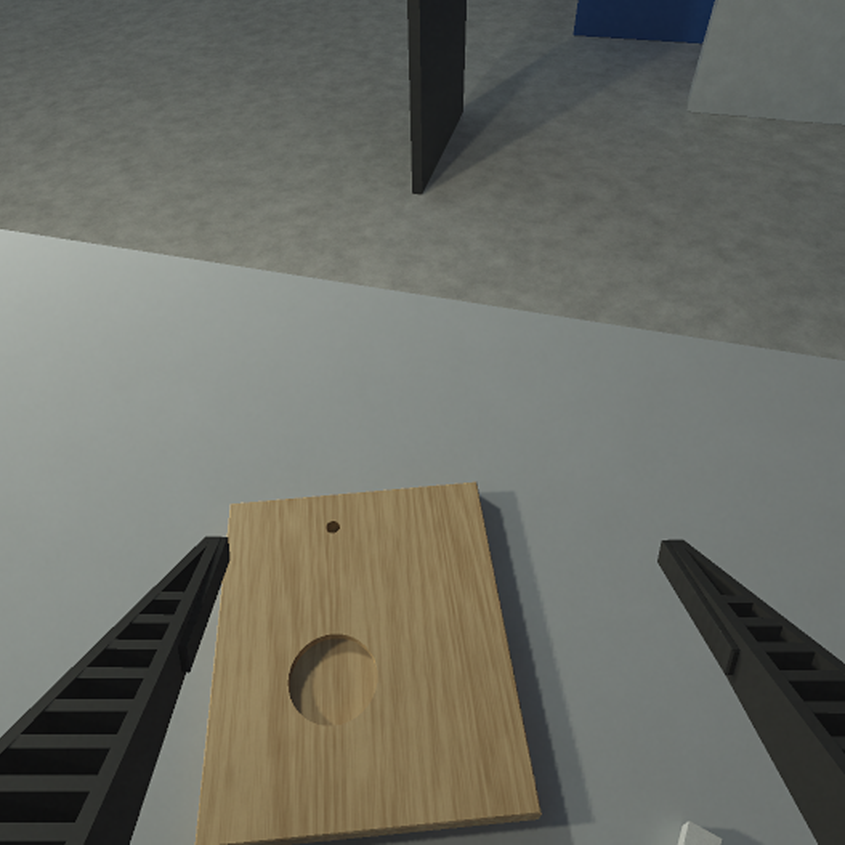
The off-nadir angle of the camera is 40 deg.
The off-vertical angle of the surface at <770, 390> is 90 deg.
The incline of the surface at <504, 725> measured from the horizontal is 0 deg.
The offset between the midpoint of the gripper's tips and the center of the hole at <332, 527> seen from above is 3 inches.
